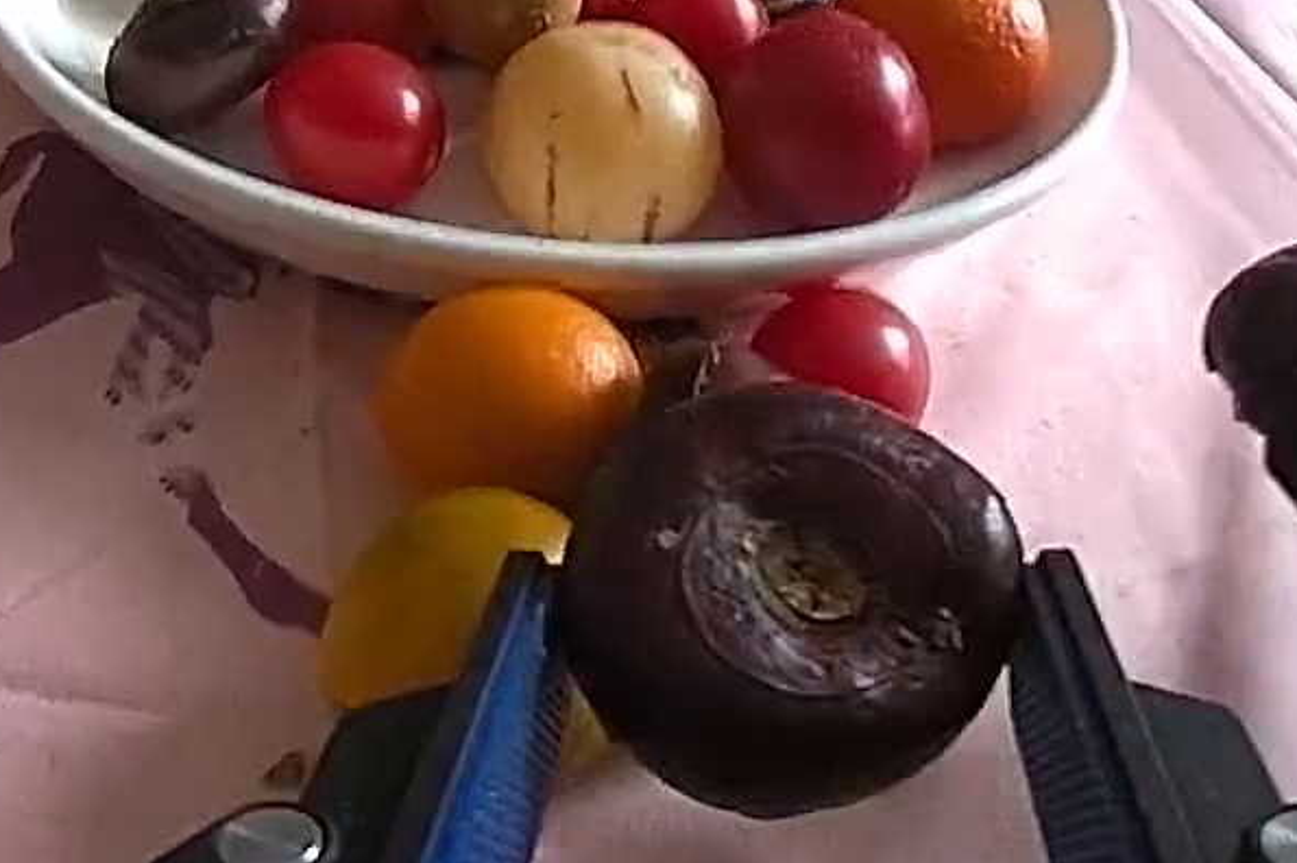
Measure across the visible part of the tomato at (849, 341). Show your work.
Physical span ≈ 2.6 cm
Endpoints: (770, 314), (931, 369)
Span in pixels = sqrt((931 - 770)^2 + (369 - 314)^2) = 170 px
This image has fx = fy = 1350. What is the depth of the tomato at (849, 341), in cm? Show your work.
Distance = focal length * physical span / span in pixels = 1350 * 2.6 / 170 = 20.6 cm
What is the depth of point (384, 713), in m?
0.097
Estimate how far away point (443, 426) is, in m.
0.174
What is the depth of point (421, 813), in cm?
8.2
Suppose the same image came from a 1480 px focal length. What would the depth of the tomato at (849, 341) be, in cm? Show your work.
Distance = focal length * physical span / span in pixels = 1480 * 2.6 / 170 = 22.6 cm
